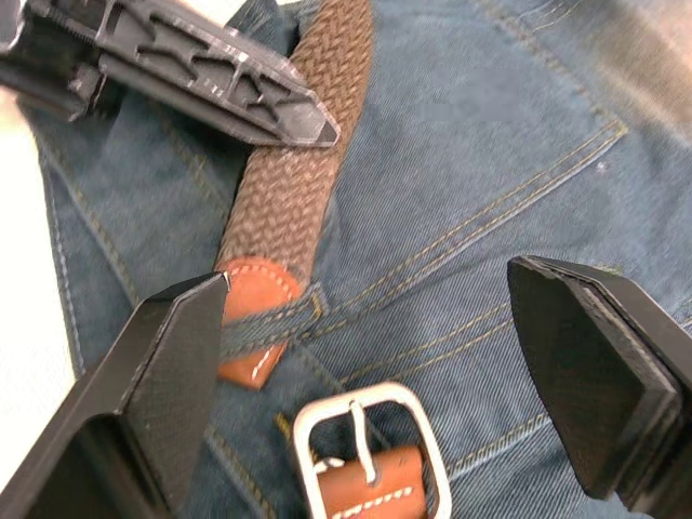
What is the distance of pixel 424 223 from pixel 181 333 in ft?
0.405

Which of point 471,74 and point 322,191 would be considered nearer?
point 322,191

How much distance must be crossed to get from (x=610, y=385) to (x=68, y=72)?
0.518 ft

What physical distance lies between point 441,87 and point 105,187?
16.1 centimetres

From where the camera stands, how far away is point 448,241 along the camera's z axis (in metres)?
0.176

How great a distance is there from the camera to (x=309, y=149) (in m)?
0.153

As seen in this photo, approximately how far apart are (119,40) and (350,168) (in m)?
0.093

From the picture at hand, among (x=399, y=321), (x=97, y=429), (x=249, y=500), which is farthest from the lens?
(x=399, y=321)

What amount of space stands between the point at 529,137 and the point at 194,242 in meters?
0.165

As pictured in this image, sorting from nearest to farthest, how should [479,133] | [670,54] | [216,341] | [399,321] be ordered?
[216,341] < [399,321] < [479,133] < [670,54]

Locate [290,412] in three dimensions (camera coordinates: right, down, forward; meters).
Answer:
(-0.018, 0.051, 0.138)

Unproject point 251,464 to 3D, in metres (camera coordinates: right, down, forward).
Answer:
(-0.029, 0.064, 0.130)

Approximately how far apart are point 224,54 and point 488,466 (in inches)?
6.09

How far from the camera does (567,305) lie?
75 millimetres

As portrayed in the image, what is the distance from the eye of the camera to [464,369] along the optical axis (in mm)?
151

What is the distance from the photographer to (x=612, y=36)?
254mm

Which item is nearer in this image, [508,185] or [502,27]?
[508,185]

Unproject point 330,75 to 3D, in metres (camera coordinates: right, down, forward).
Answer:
(-0.006, -0.069, 0.163)

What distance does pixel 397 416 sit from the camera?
14.0 cm

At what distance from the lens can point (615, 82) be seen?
0.241 metres

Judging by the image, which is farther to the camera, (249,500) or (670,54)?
(670,54)

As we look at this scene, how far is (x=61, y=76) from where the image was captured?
0.416ft

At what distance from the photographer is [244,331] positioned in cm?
13.5
